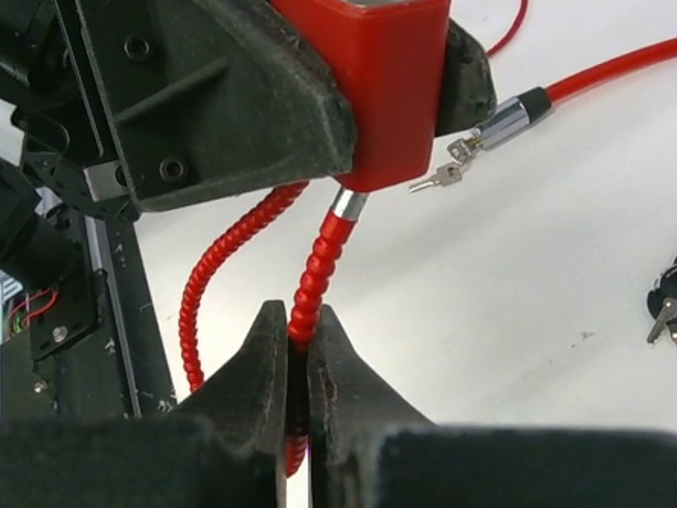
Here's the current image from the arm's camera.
Can you tell how far the point at <380, 118> is from the camera, in centimeters? Answer: 8.4 centimetres
Estimate how far from the lens the point at <520, 257> is. Measure in centimeters. Answer: 41.0 centimetres
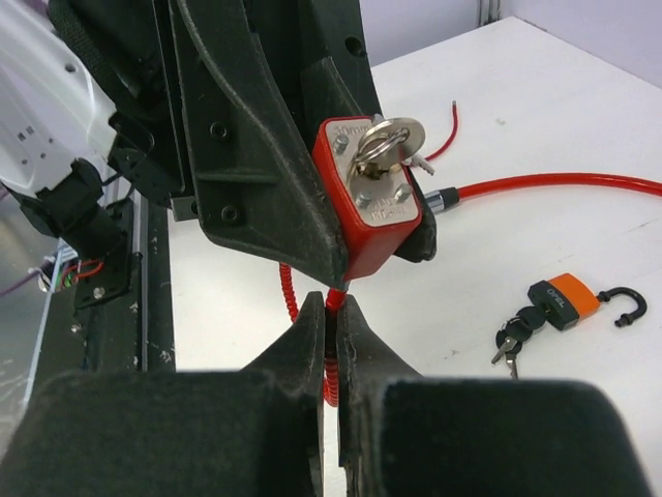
Can you tell how far the point at <564, 179> is from the camera, in centimeters? Answer: 46.6 centimetres
Estimate how far from the lens the point at <256, 147> is. Measure in centimeters. Answer: 12.4 centimetres
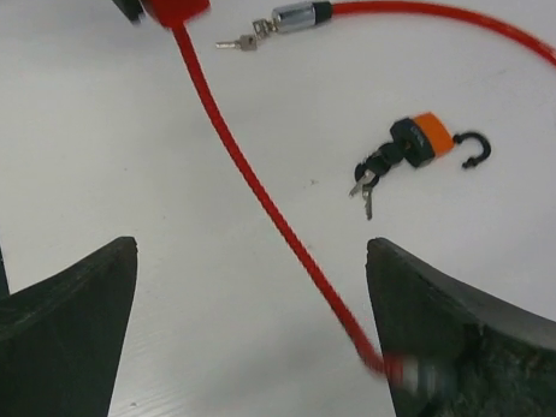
Can you tell how far the point at <518, 349> is from the camera, in centimeters? Answer: 6.8 centimetres
Estimate how far from the lens the point at <166, 260> is. Measure in centimeters. Answer: 38.0 centimetres
